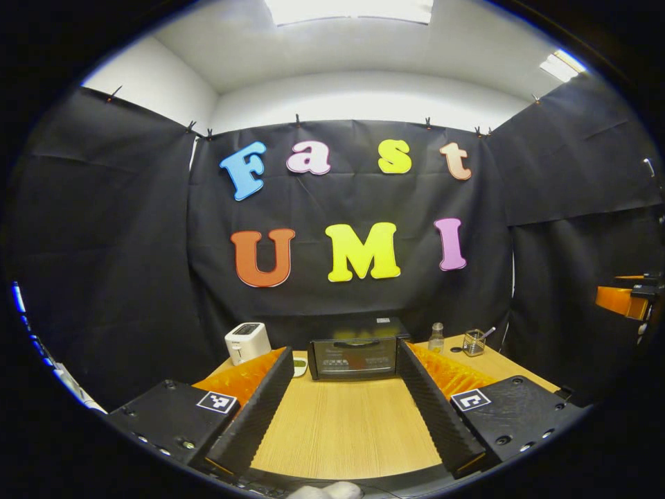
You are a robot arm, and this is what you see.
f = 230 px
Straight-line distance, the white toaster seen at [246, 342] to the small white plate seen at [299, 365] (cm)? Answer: about 22.3 cm
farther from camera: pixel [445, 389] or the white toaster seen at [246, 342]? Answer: the white toaster seen at [246, 342]
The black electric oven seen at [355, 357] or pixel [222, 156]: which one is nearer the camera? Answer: the black electric oven seen at [355, 357]
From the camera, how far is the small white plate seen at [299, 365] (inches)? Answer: about 28.5 in
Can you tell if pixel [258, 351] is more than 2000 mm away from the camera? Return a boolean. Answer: false
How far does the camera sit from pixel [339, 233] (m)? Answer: about 1.013 m
